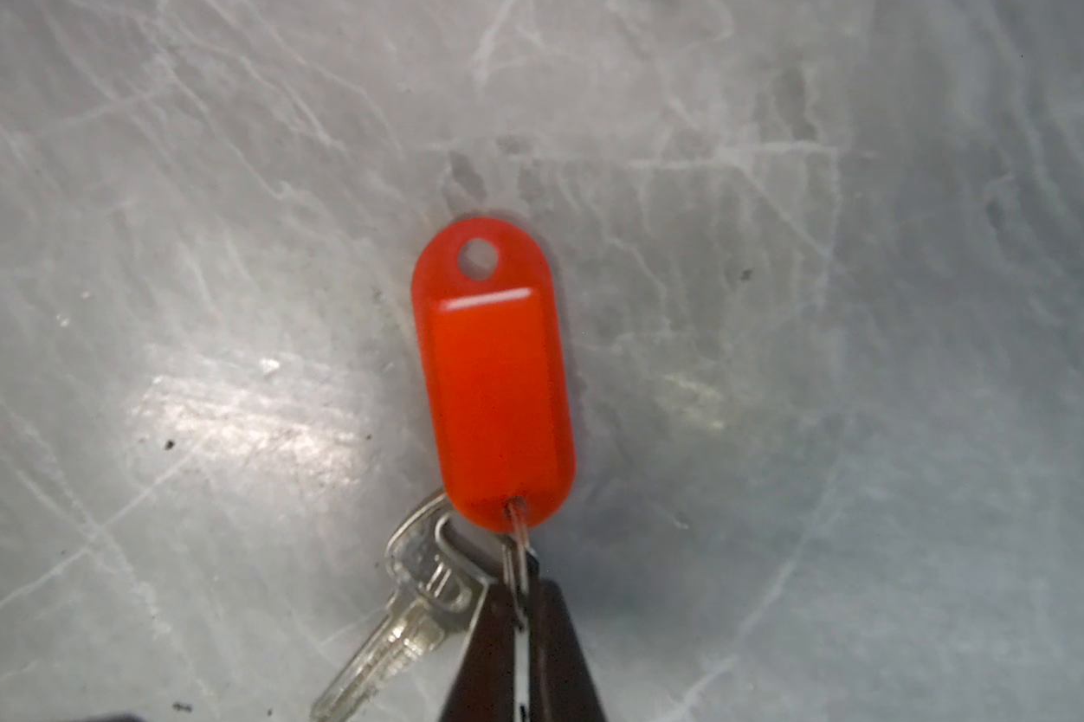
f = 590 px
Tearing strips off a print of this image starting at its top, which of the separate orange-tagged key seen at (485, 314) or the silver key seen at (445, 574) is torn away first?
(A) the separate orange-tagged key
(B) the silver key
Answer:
A
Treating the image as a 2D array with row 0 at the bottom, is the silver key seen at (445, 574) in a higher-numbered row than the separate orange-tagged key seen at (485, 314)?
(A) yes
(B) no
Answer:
B
